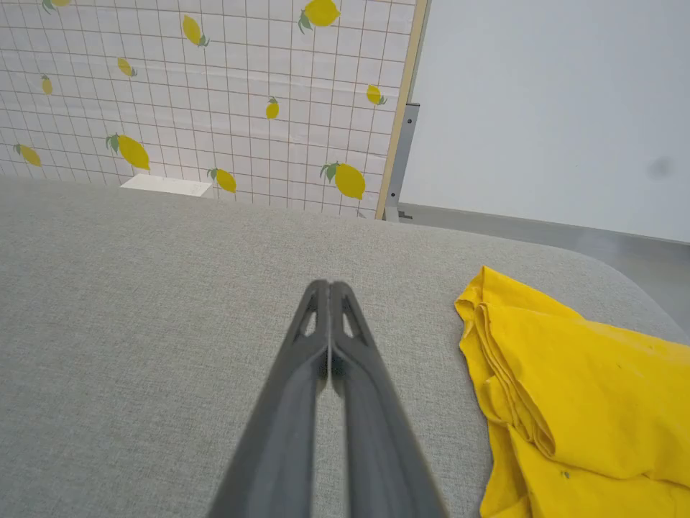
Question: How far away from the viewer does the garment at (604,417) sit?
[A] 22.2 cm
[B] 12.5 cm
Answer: [A]

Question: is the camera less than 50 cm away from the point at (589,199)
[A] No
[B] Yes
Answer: [A]

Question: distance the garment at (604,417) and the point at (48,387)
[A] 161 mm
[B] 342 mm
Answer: [B]

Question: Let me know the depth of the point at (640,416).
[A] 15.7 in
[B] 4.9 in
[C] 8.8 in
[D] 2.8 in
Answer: [C]

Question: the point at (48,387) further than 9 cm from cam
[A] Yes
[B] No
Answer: [A]

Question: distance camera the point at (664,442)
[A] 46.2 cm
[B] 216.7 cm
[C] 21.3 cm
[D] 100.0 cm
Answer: [C]

